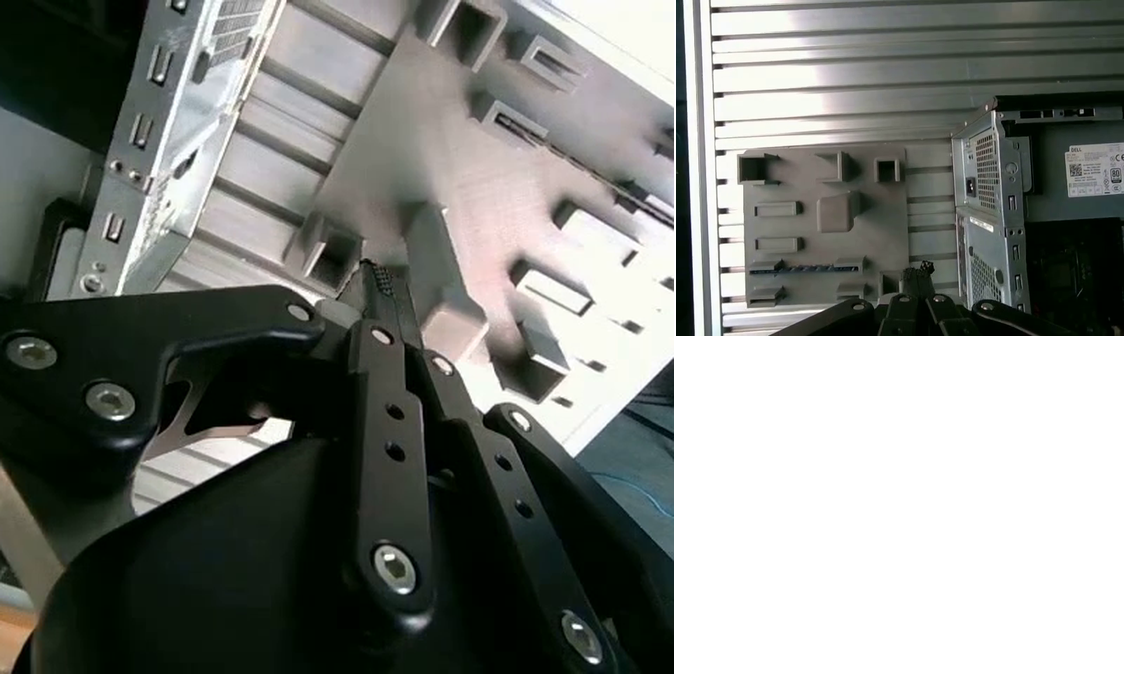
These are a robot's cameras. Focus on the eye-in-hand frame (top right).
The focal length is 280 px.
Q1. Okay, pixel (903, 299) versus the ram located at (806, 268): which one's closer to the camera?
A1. Pixel (903, 299)

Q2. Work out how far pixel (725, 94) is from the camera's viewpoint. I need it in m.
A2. 0.377 m

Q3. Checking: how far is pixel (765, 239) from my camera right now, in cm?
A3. 35.6 cm

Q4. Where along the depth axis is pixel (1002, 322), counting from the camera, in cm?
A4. 10.4 cm

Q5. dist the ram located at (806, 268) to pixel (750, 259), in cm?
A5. 7.7 cm

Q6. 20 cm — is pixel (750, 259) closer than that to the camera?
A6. No

